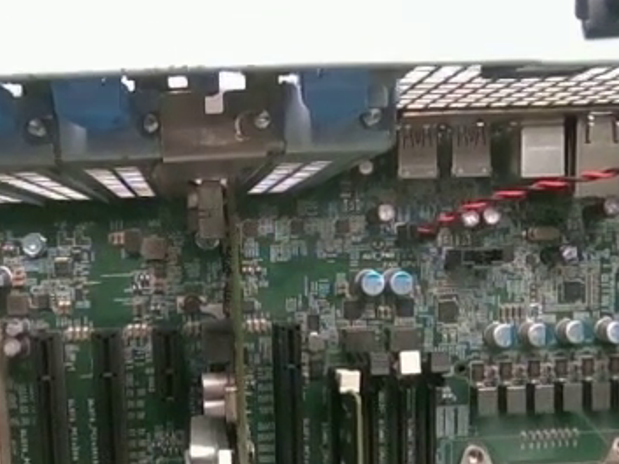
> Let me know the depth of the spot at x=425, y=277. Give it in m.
0.248 m
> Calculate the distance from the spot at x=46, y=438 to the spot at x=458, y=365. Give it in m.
0.147 m
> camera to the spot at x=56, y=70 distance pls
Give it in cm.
8.5 cm
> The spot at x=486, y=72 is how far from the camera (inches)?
4.7 in
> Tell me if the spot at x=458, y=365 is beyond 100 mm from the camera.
yes
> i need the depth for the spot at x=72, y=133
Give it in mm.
123 mm
